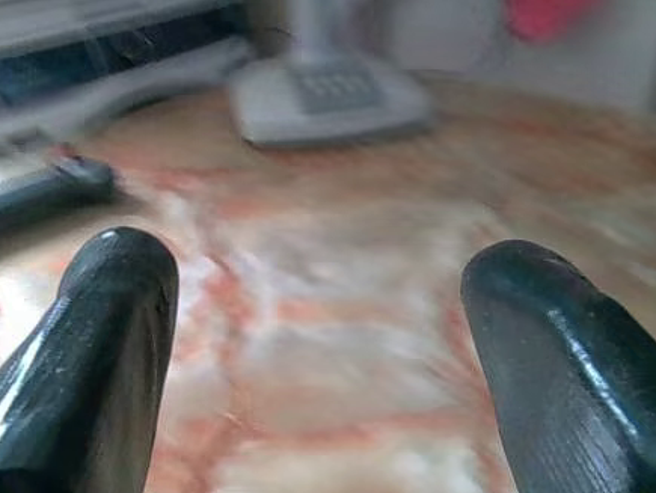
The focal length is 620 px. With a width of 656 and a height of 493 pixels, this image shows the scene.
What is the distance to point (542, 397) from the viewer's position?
80 millimetres

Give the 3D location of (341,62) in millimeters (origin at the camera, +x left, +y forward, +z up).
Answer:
(-17, 797, 240)

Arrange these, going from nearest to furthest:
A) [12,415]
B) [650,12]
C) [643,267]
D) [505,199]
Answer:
1. [12,415]
2. [643,267]
3. [505,199]
4. [650,12]

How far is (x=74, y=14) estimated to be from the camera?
94.5cm

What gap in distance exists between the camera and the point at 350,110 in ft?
2.336

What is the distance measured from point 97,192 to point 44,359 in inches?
22.79

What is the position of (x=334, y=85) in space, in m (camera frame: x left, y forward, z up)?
(-0.007, 0.741, 0.196)

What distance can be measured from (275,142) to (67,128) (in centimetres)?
43.1

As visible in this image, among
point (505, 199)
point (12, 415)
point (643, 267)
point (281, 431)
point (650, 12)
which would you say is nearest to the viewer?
point (12, 415)

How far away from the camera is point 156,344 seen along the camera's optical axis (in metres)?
0.086

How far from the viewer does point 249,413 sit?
371 mm

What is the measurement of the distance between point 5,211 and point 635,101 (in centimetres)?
84.9

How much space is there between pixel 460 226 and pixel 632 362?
0.483 m

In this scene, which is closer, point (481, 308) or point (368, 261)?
point (481, 308)

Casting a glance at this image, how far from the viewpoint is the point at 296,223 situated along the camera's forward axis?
0.561 meters

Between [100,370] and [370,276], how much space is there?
427 mm

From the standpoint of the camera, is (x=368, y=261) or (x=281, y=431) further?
(x=368, y=261)

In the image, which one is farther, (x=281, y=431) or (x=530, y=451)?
(x=281, y=431)

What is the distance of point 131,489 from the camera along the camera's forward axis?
0.074m

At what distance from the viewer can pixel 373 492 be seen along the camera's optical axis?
0.322 m

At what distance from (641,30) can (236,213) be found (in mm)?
656

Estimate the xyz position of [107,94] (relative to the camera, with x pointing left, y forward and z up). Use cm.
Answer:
(36.5, 98.7, 25.4)

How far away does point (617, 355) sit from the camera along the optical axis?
7.0cm
